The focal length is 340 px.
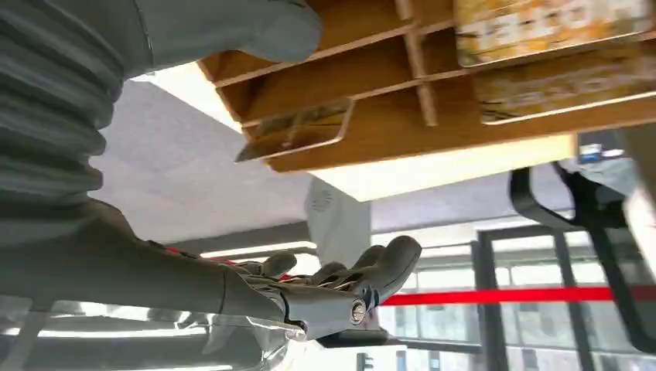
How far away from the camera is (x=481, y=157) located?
0.456 m

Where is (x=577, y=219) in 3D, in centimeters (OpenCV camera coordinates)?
(69.2, 8.9, 92.2)

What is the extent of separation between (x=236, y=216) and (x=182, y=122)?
155.1cm

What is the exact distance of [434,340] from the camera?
325.7 cm

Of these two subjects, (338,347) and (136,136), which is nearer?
(338,347)

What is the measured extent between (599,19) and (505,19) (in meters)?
0.030

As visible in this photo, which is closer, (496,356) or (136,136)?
(136,136)

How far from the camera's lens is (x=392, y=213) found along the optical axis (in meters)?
2.993

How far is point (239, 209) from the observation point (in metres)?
3.035

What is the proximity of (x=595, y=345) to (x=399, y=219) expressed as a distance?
1.736 meters

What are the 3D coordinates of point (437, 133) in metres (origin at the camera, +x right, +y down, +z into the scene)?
(0.057, -0.029, 0.175)

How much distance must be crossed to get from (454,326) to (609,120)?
3502 mm

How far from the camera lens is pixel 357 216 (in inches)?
51.70

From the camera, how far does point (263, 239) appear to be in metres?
3.504

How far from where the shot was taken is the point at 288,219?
10.671ft

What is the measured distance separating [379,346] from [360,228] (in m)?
0.426

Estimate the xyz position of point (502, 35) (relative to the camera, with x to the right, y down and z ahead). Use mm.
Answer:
(68, -60, 129)

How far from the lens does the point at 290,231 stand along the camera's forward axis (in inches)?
130.64

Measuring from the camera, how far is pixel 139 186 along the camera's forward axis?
2.614 metres

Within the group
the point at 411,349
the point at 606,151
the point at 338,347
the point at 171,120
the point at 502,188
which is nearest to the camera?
the point at 606,151

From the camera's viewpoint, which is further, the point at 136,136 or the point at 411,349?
the point at 411,349

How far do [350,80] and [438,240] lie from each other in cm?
326.7

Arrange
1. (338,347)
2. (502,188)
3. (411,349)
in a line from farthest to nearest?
(411,349) → (502,188) → (338,347)
